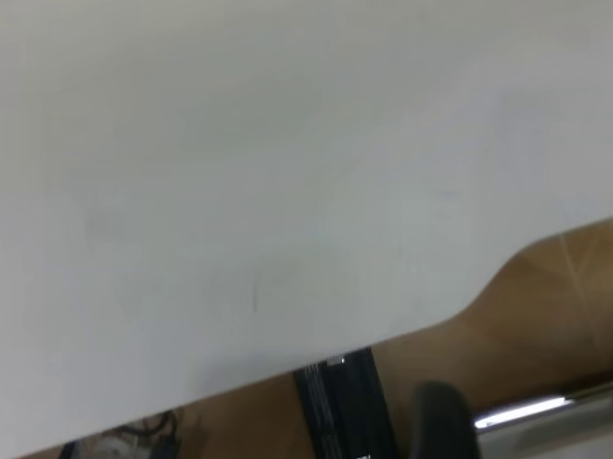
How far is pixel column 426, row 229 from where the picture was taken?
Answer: That's 393 millimeters.
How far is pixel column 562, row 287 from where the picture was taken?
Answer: That's 505 millimeters.
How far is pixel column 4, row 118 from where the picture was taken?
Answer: That's 402 millimeters.
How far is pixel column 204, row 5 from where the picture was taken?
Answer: That's 407 millimeters.
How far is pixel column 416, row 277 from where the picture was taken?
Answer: That's 390 millimeters.
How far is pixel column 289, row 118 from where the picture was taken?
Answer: That's 400 millimeters.
